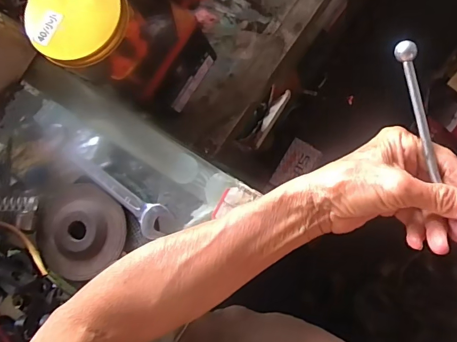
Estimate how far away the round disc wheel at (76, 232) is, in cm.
35.9
